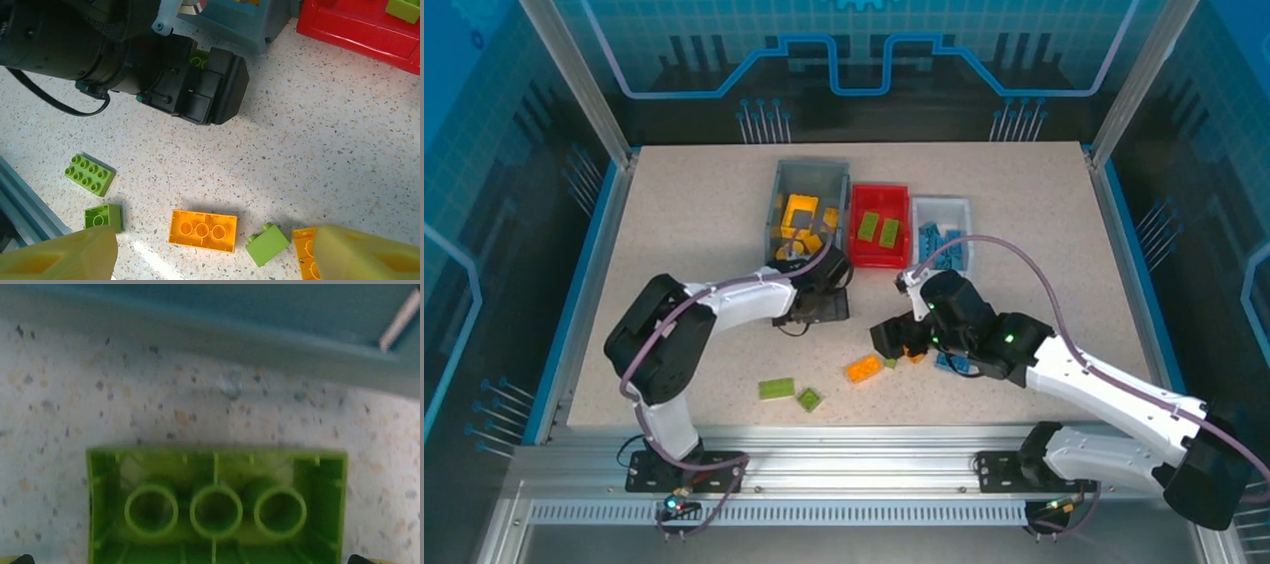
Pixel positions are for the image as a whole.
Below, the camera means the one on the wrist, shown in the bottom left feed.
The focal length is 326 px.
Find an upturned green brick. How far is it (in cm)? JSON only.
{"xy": [216, 511], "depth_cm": 9.5}
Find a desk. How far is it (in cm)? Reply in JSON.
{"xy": [3, 422], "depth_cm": 9.9}
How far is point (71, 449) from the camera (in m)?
0.100
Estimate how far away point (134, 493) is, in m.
0.080
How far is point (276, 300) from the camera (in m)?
0.052
